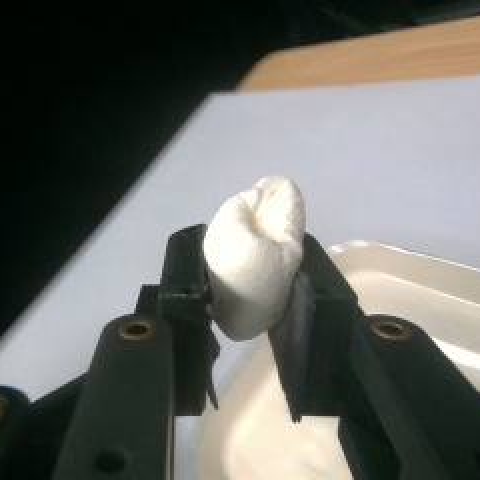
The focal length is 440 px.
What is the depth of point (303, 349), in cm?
8.1
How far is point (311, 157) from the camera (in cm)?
33.9
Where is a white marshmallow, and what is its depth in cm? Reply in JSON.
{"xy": [257, 227], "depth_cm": 9.4}
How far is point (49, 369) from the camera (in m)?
0.376
